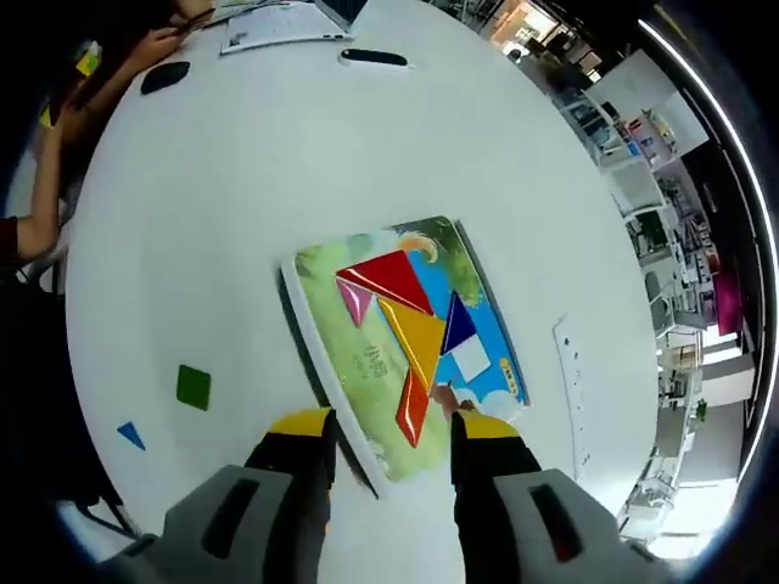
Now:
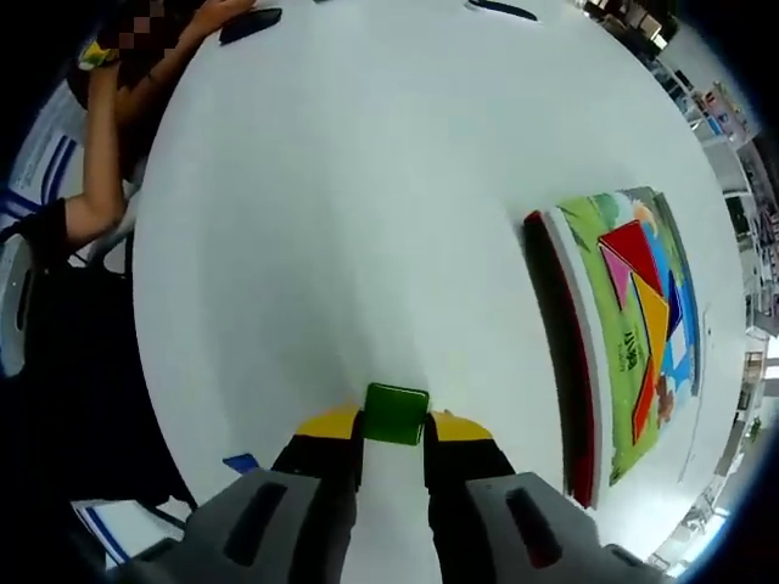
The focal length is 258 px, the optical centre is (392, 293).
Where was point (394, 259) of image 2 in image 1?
[196, 296]
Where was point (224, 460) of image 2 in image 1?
[118, 429]
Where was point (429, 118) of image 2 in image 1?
[235, 190]
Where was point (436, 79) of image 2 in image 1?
[255, 151]
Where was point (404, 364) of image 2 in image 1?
[200, 362]
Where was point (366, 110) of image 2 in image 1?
[200, 186]
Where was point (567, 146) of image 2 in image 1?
[352, 193]
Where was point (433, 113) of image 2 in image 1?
[240, 185]
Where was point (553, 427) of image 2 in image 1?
hidden
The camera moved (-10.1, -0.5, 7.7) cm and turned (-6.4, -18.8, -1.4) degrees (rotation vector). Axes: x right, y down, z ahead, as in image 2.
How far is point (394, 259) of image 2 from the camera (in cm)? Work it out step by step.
In image 1: (196, 296)
Lens distortion: too large to triangulate
Depth ≈ 13.3 cm
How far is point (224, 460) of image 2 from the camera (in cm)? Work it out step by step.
In image 1: (118, 429)
Lens distortion: too large to triangulate
Depth ≈ 11.7 cm
